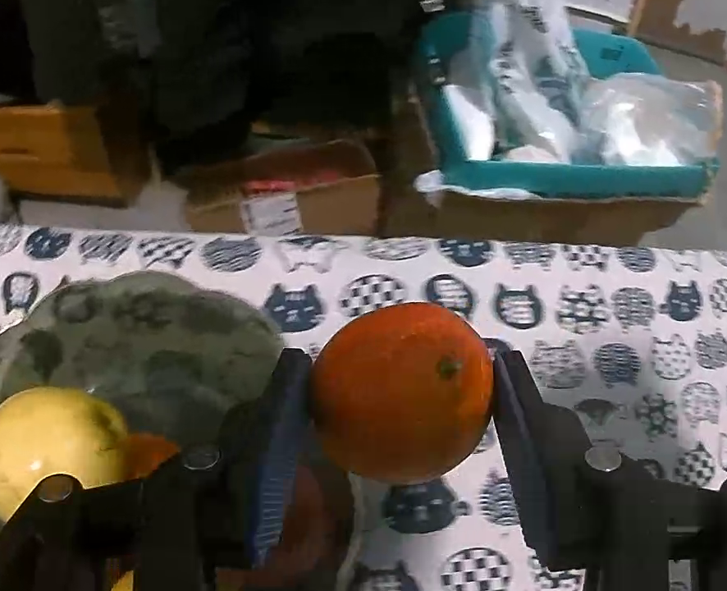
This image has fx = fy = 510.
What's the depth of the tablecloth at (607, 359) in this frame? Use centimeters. I'd say 32.6 centimeters.
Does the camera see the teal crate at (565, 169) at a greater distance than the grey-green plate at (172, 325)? yes
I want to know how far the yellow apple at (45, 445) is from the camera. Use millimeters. About 168 millimeters from the camera.
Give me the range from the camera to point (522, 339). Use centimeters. Its depth is about 32.4 centimeters.
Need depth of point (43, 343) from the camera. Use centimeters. That's 29.1 centimeters.
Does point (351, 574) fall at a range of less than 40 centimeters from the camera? yes
